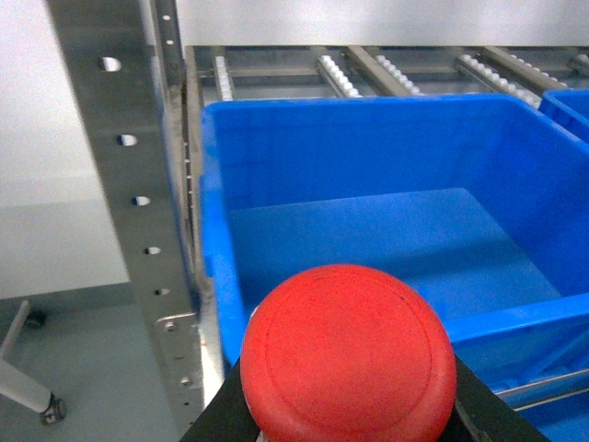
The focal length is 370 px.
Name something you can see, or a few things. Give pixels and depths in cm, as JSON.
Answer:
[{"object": "red button", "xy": [349, 354], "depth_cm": 6.5}]

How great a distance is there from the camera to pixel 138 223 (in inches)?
11.47

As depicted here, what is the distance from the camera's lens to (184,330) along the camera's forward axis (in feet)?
1.254

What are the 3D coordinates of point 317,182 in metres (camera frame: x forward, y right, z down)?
(0.528, 0.018, -0.068)

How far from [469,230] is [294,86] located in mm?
687

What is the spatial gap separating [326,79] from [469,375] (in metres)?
1.002

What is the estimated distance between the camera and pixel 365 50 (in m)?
1.033

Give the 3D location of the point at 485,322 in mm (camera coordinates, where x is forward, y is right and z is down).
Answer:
(239, 116, 59)

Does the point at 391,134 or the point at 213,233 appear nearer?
the point at 213,233

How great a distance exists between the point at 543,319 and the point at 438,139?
341mm

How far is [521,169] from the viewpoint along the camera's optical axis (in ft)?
1.662

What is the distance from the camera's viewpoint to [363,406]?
0.060m

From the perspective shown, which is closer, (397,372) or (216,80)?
(397,372)

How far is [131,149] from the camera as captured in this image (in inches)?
10.03

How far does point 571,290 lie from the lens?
46.2cm

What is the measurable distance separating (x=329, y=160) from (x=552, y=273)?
1.080 ft

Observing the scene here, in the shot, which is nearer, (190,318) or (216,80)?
(190,318)

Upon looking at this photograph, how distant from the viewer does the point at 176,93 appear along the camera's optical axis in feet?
2.677
